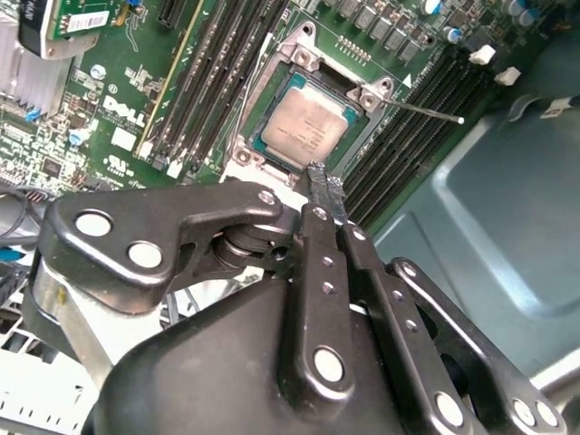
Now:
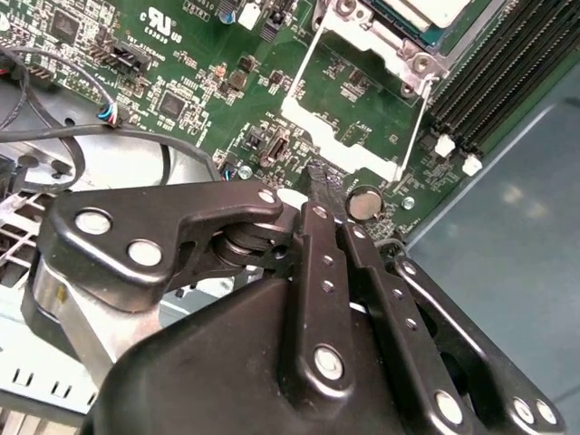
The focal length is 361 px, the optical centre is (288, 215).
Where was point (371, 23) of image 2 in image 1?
[263, 166]
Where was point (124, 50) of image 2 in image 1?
[93, 185]
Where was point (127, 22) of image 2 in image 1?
[95, 164]
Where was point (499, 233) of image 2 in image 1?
hidden
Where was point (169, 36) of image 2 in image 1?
[124, 172]
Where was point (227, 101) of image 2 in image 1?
hidden
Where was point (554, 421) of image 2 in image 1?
on the gripper
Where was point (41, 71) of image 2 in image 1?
[36, 195]
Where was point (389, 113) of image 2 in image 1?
hidden
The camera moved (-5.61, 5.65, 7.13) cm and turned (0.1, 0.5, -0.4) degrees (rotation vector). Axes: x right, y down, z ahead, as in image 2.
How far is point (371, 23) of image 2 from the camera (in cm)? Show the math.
In image 1: (263, 166)
Lens distortion: small
Corrected for the turn = (263, 166) rotated by (-0.1, -0.5, 0.4) degrees = (260, 166)
Shift in y = 166 - 23 = 143 px
Pixels from centre = 166 - 215 = -49 px
Depth = (focal length * move down - pixels from centre * move ahead) / shift = (361 * 5.65 - (-49) * 7.13) / 143 = (2039.65 - (-349.37)) / 143 = 2389.02 / 143 = 16.7 cm
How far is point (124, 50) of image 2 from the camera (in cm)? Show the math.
In image 1: (93, 185)
Lens distortion: small
Corrected for the turn = (93, 185) rotated by (-0.1, -0.5, 0.4) degrees = (89, 184)
Shift in y = 184 - 50 = 134 px
Pixels from centre = 184 - 215 = -31 px
Depth = (focal length * move down - pixels from centre * move ahead) / shift = (361 * 5.65 - (-31) * 7.13) / 134 = (2039.65 - (-221.03)) / 134 = 2260.68 / 134 = 16.9 cm
